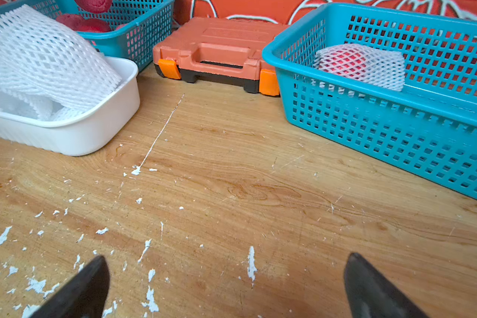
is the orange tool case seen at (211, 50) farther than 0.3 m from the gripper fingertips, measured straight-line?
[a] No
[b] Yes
[b] Yes
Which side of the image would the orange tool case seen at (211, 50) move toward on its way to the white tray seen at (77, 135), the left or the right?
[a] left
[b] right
[a] left
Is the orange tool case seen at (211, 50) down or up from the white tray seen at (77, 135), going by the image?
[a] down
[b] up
[b] up
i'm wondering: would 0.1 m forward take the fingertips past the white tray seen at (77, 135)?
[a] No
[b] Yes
[a] No
